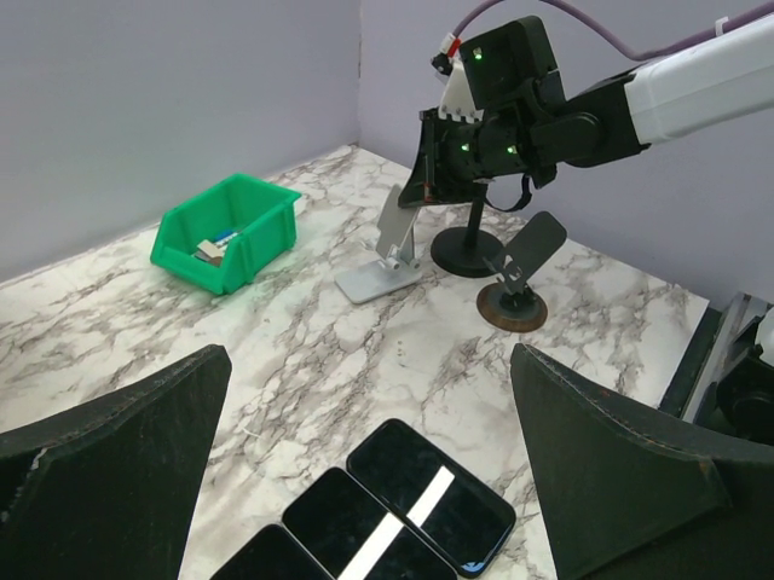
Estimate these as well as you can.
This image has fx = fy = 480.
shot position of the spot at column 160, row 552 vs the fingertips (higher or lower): Lower
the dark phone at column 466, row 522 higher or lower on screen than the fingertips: Lower
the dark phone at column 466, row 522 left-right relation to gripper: Right
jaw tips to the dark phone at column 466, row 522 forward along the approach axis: 0.030 metres
